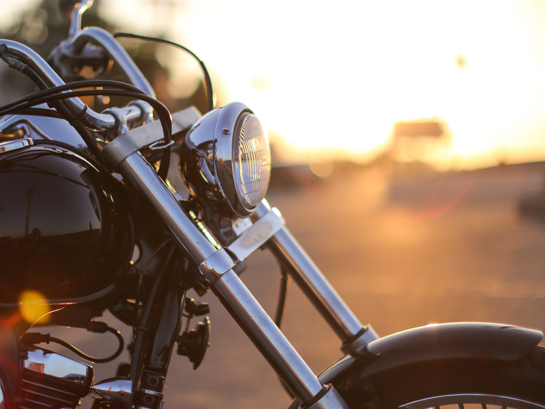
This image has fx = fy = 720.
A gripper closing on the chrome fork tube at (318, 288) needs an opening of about four centimetres.
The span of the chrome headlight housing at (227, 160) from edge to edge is sixteen centimetres.
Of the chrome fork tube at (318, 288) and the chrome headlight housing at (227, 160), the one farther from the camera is the chrome fork tube.
